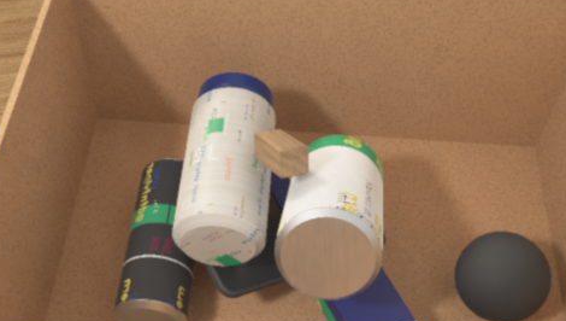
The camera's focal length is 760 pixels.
The can at pixel (334,221) has a depth from the camera of 454 mm.
The range from the camera to the surface at (96,9) is 587 mm.
As the crow flies, the block at pixel (281,153) to the ball at pixel (502,276) is 182 mm.
The picture puts the block at pixel (281,153) at a depth of 482 mm.
The ball at pixel (502,276) has a depth from the camera of 532 mm.
The estimated depth of the surface at (530,156) from the camera is 681 mm.
The surface at (510,258) appears at a camera distance of 536 mm.
The straight-line distance between the surface at (441,56) and the surface at (214,130) is 197 mm.
